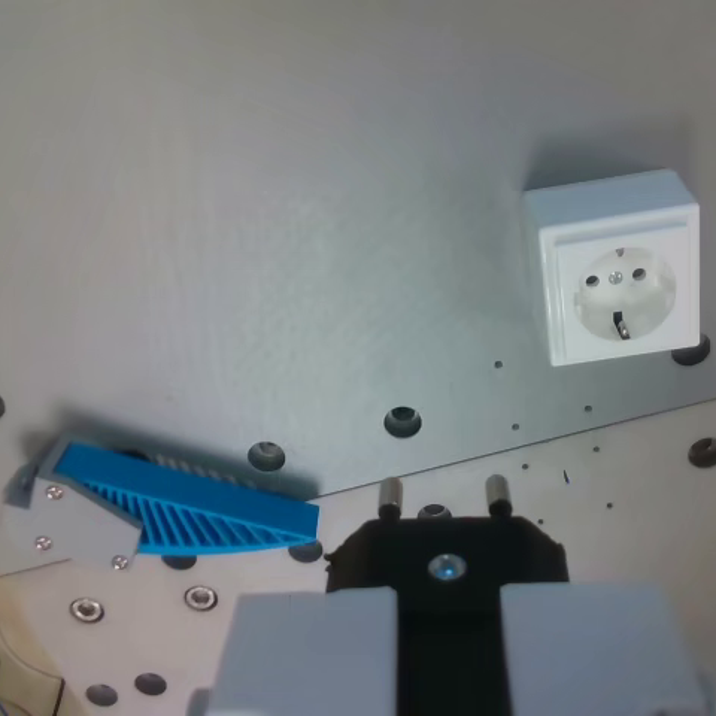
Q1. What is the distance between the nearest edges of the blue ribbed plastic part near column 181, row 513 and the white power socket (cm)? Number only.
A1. 14.4

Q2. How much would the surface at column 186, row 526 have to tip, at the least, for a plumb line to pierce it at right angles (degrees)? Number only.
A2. 3

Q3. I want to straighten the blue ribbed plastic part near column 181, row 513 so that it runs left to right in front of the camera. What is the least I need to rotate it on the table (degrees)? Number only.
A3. 18

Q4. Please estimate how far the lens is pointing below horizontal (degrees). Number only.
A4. 63

